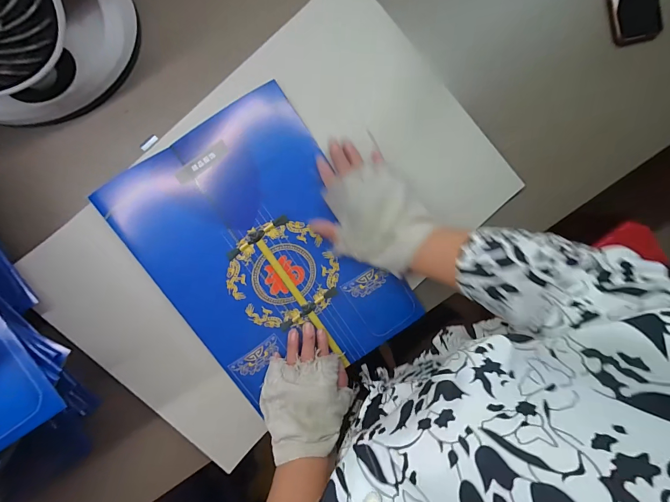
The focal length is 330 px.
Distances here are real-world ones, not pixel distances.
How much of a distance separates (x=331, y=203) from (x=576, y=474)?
361mm

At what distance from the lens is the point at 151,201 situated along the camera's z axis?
1.407 feet

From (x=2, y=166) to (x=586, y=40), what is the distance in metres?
0.854

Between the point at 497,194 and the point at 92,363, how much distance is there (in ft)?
2.009

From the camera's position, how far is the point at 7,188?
438 mm

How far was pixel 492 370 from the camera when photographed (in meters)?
0.234

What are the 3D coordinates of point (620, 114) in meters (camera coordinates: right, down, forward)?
(0.462, -0.222, 0.535)

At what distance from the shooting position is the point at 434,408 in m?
0.226

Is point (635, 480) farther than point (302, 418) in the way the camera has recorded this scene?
No

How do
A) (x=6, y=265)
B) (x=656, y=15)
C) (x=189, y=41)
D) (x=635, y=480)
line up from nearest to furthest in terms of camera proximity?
(x=635, y=480) < (x=6, y=265) < (x=189, y=41) < (x=656, y=15)

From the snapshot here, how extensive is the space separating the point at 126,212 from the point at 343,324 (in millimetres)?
329

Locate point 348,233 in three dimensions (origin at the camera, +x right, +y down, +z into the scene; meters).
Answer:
(0.017, -0.023, 0.433)

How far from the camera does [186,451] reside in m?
0.475

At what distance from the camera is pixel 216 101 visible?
438mm

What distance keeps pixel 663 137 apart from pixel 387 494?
0.679 meters

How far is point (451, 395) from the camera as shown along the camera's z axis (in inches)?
8.95

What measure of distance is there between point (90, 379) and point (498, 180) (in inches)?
24.80

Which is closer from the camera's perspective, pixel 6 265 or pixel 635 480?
pixel 635 480

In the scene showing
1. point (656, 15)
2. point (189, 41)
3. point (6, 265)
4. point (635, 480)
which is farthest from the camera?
point (656, 15)

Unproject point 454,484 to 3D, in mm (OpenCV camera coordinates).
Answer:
(62, 122, 173)

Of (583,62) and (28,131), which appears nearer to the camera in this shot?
(28,131)

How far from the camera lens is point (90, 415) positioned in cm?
44.3

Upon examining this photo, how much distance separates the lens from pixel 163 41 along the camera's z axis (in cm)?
44.3
